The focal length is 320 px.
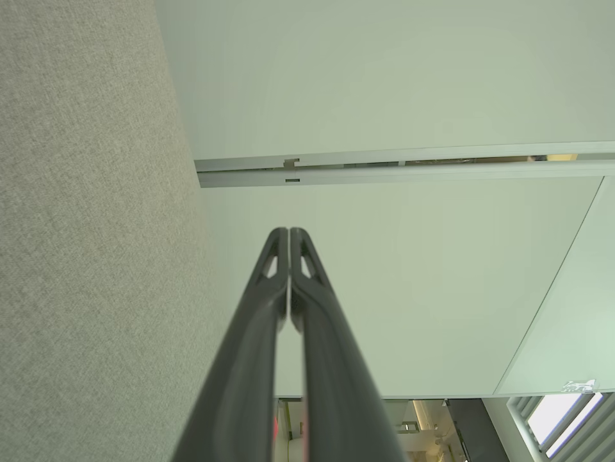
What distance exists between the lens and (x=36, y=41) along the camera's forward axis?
0.500 ft

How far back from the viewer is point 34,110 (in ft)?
0.50

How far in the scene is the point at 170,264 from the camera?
0.31 m

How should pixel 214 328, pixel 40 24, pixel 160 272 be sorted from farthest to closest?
pixel 214 328
pixel 160 272
pixel 40 24

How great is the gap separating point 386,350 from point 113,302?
1.06 metres

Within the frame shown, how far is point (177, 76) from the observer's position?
24.29 inches

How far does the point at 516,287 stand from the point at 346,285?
497mm

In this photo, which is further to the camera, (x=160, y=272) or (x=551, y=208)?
(x=551, y=208)

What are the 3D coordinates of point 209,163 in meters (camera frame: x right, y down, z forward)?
(-0.238, -0.165, 0.733)

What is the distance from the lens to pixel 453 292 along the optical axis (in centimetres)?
97.8

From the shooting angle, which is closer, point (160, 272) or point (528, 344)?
point (160, 272)

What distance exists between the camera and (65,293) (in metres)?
0.17

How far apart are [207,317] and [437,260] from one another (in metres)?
0.70

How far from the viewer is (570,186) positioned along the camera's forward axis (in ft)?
2.59

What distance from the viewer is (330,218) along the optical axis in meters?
0.83

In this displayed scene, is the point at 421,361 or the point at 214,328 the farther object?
the point at 421,361

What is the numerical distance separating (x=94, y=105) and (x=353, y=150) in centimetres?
59.1

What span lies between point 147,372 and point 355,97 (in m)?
0.62

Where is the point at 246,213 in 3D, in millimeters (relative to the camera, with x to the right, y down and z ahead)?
(-161, -47, 811)

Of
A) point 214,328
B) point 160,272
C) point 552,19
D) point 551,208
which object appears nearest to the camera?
point 160,272

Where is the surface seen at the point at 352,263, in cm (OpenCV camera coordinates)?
(12.6, 9.2, 91.0)

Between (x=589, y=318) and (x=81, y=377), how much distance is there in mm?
1331

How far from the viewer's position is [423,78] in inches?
25.16
